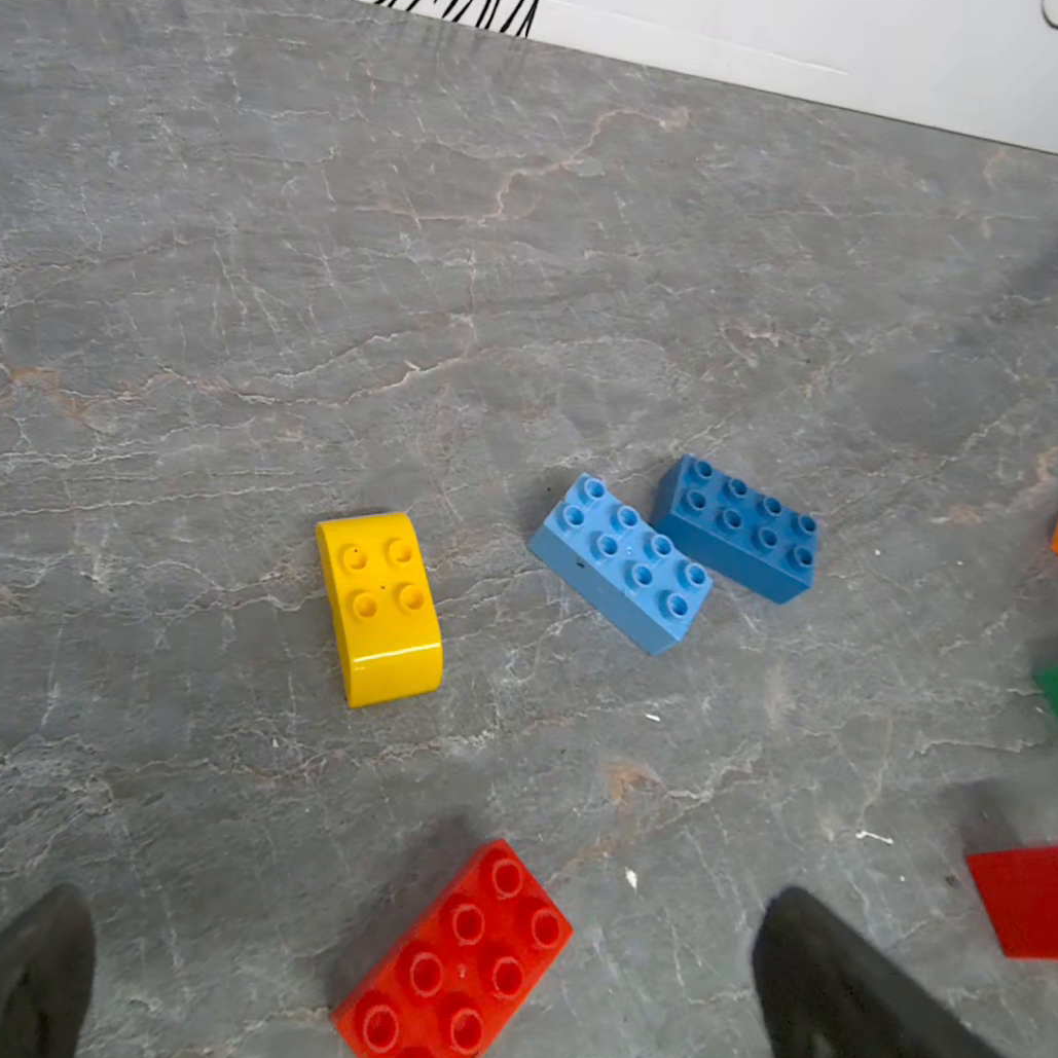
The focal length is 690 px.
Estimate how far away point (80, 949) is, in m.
0.09
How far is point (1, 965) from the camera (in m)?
0.08
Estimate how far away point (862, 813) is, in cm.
25.8
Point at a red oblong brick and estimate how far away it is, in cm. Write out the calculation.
Position in the image: (452, 972)
Edges: (401, 938), (504, 1026)
Apparent span = √((504 − 401)² + (1026 − 938)²) = 135 px
True span ≈ 3.4 cm
Distance = focal length × true span / apparent span = 690 × 3.4 / 135 = 17.4 cm
